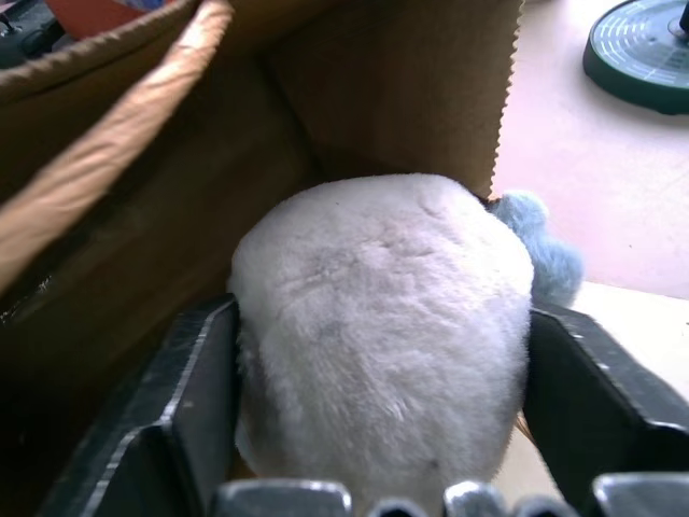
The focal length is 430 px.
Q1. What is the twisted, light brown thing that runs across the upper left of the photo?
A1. A paper bag handle

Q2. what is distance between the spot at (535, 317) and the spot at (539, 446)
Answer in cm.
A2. Somewhere around 2.5 cm.

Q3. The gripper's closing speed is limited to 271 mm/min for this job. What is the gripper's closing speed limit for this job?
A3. 271 mm/min

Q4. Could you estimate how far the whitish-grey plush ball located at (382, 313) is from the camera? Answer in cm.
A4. About 7.7 cm.

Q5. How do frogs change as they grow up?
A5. They hatch as tadpoles that live in water, then grow legs and lose their tails to become adult frogs.

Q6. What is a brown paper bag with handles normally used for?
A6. Carrying shopping or other items

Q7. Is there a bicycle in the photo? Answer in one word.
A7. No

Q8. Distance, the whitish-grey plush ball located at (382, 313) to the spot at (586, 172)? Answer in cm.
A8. Straight line: 20.6 cm.

